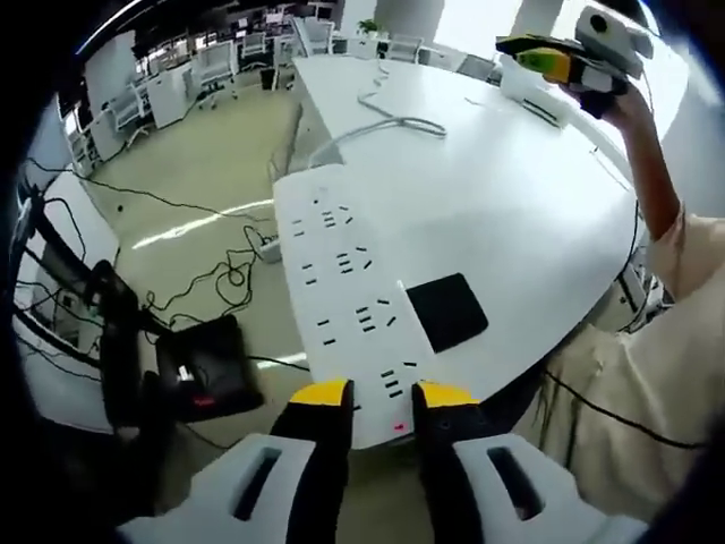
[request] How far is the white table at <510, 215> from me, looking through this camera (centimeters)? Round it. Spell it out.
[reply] Twenty-five centimetres.
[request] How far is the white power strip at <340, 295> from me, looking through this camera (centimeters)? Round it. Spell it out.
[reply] Fifteen centimetres.
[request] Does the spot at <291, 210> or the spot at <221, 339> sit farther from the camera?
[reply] The spot at <221, 339>.
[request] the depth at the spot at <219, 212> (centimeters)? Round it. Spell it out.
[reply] One hundred ten centimetres.
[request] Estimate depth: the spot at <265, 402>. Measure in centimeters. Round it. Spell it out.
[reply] Seventy-two centimetres.
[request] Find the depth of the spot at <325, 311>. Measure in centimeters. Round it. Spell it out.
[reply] Fifteen centimetres.
